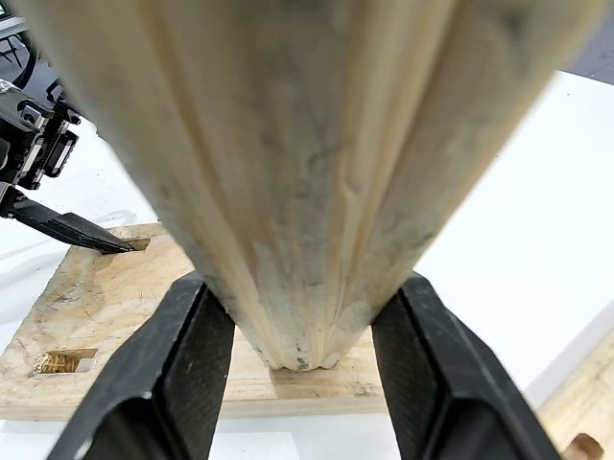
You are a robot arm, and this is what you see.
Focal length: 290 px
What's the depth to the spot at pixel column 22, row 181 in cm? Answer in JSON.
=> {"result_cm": 19.7}
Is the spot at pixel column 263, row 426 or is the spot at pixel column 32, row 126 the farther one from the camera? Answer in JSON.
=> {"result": "spot at pixel column 32, row 126"}
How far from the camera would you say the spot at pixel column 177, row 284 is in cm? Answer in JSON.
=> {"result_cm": 7.2}
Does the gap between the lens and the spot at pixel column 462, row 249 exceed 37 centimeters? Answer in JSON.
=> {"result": false}
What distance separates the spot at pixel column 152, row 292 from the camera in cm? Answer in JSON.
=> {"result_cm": 18.8}
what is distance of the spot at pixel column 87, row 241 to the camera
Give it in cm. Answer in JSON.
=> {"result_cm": 21.6}
